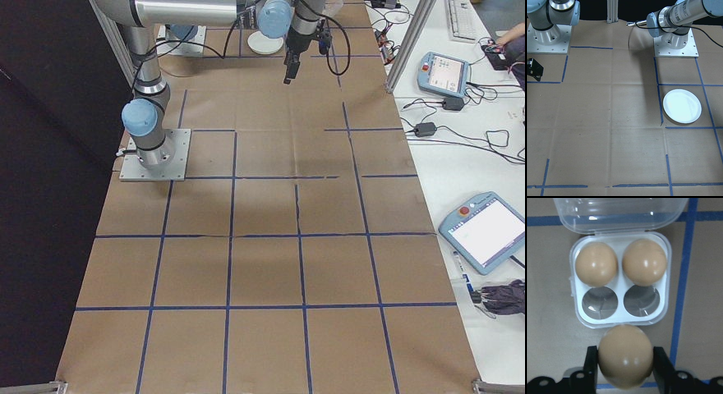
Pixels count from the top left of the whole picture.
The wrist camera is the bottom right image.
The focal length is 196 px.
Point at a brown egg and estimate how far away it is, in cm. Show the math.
Location: (626, 354)
Opposite edges: (598, 356), (653, 356)
Apparent span = 653 - 598 = 55 px
True span ≈ 3.8 cm
Depth = focal length × true span / apparent span = 196 × 3.8 / 55 = 13.5 cm
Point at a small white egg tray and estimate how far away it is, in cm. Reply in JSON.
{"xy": [620, 320], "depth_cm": 22.5}
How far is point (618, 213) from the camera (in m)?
0.21
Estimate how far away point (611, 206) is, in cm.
20.5
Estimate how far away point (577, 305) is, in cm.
21.4
